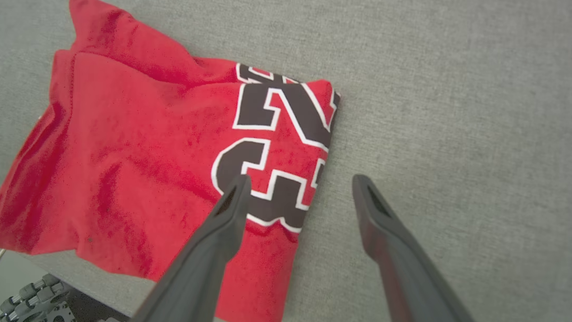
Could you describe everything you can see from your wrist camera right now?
A red piece of clothing with dark, white-outlined lettering lies folded or crumpled on a grey surface, filling much of the left side of the view. My two gripper fingers reach in from the bottom, and some dark mechanical part shows in the lower left corner. The right side of the surface is mostly bare.
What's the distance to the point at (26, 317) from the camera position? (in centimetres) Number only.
40.4
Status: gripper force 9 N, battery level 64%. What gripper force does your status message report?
The reported gripper force is 9 N.
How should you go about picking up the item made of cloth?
Pinch a raised fold of the fabric gently and lift slowly so it doesn't slip or snag.
